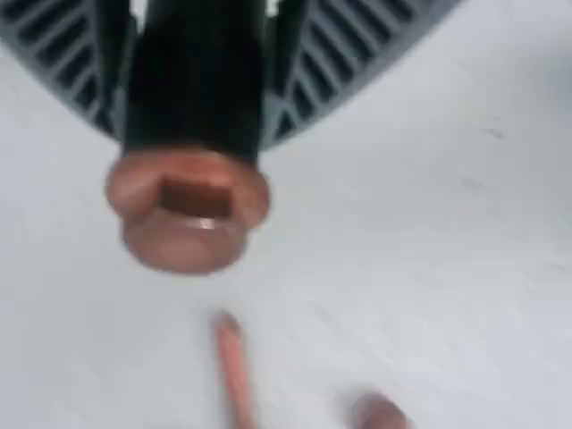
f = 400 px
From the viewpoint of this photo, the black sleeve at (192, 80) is 10.5 centimetres away.
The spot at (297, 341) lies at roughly 23.3 centimetres from the camera.
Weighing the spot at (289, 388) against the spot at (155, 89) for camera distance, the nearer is the spot at (155, 89).
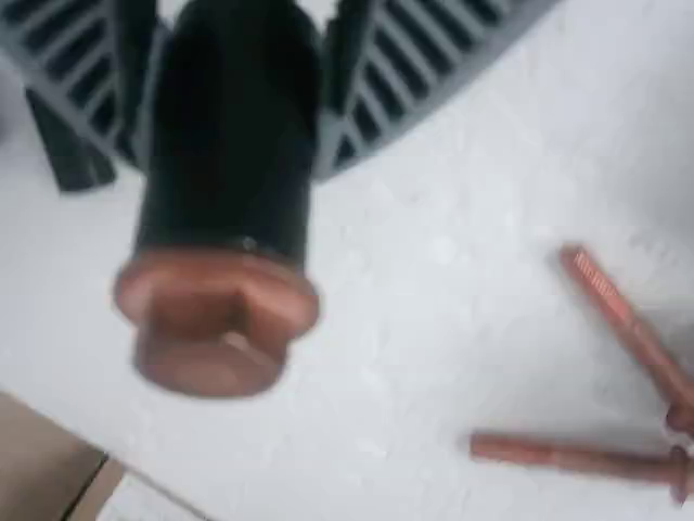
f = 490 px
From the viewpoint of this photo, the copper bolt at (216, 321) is 9.3 centimetres away.
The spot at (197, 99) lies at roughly 11.0 centimetres from the camera.
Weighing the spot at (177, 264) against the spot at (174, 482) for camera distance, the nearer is the spot at (177, 264).
